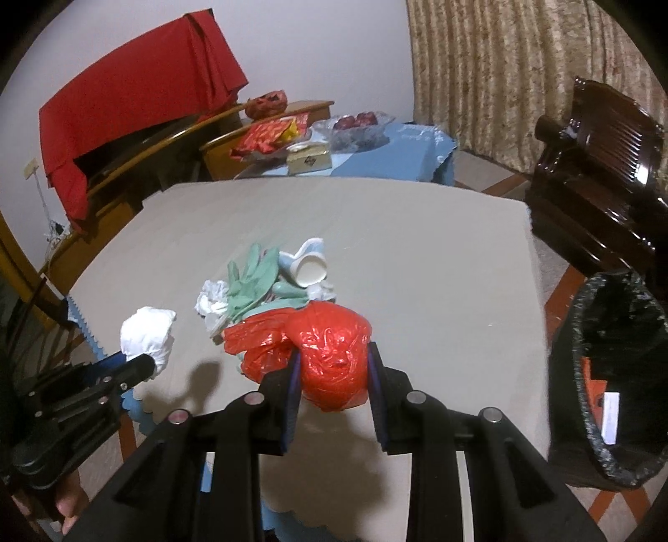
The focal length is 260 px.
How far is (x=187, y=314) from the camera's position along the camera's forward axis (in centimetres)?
36.3

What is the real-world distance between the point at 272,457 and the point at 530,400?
10.97 inches

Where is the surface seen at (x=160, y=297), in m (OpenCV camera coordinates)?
(-0.329, 0.024, 0.405)

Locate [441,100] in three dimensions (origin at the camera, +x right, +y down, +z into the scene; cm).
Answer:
(96.5, -166.1, 172.4)

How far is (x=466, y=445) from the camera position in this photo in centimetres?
6.3

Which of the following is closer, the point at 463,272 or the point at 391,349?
the point at 391,349

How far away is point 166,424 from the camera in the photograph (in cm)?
6.0

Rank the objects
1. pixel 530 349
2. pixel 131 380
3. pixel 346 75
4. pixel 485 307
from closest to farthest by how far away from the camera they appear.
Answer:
1. pixel 131 380
2. pixel 530 349
3. pixel 485 307
4. pixel 346 75

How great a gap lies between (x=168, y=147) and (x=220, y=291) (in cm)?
127.5

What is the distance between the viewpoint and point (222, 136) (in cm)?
106.0

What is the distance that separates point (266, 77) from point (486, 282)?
183.5 cm

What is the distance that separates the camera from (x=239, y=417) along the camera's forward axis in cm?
6.9

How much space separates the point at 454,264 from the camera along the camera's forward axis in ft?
1.12

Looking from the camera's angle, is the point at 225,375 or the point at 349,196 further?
the point at 349,196

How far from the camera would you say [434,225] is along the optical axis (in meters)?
0.41

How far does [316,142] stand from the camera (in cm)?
60.3

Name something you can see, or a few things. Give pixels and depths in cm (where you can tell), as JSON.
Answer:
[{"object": "black liner", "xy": [613, 375]}, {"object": "red plastic bag", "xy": [325, 350], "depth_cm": 11.5}, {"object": "dark wooden chair", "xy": [601, 183]}, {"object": "tin box", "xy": [309, 160], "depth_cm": 60.9}]

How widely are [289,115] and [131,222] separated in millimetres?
989
